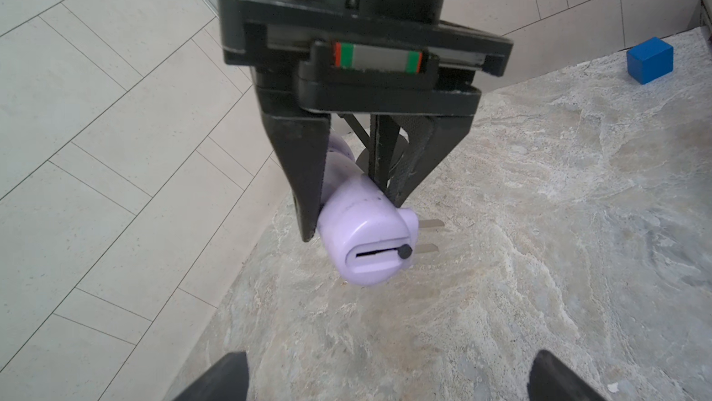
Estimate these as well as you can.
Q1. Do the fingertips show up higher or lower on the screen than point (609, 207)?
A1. lower

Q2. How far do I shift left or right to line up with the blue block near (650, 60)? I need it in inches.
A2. 11.1 inches right

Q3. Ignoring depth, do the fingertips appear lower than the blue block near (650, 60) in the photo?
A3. yes

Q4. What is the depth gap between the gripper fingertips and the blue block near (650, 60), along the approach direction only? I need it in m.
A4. approx. 0.291 meters

